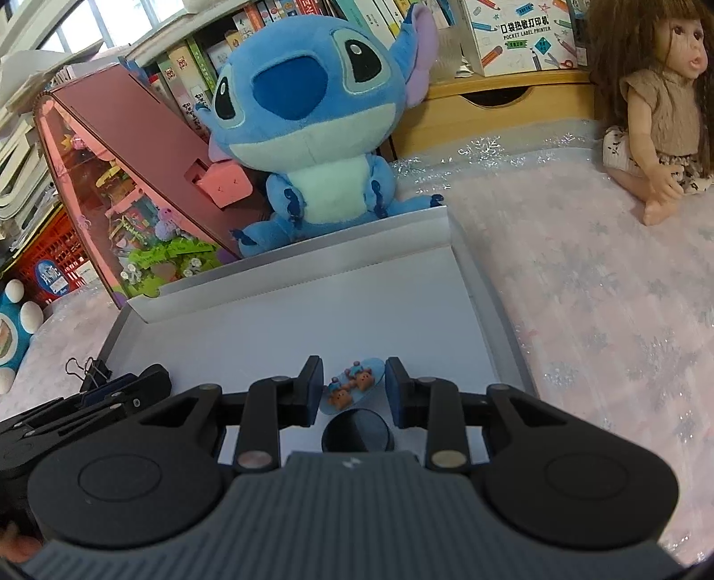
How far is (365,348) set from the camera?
7.57 inches

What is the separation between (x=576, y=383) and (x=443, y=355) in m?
0.076

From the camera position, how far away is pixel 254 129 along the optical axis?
0.195 m

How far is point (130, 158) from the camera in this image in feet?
0.673

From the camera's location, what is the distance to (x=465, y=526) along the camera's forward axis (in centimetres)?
3.8

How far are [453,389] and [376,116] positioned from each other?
18.4cm

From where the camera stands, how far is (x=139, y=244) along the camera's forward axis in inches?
10.88

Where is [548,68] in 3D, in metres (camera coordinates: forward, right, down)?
(0.244, 0.201, -0.221)

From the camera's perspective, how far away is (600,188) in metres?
0.226

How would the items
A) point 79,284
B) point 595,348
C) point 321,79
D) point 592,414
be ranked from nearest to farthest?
1. point 592,414
2. point 595,348
3. point 321,79
4. point 79,284

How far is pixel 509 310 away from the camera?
180 mm

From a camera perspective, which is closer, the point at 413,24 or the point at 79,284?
the point at 413,24

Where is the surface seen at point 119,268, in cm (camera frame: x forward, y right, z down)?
(28.8, -24.6, -1.6)

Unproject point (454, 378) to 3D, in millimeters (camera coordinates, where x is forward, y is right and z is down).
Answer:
(162, 53, 49)

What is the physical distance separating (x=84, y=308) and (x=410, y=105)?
0.494 meters

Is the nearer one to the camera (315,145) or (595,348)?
(595,348)

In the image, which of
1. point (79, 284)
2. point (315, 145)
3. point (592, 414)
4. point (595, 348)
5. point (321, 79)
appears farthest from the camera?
point (79, 284)

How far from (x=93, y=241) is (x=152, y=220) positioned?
0.077 m

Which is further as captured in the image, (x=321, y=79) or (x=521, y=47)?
(x=521, y=47)

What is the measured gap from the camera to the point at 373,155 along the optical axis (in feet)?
0.808

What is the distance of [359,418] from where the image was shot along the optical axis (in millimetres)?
151

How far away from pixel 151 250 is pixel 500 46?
0.394 m

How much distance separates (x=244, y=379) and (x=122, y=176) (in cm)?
20.7
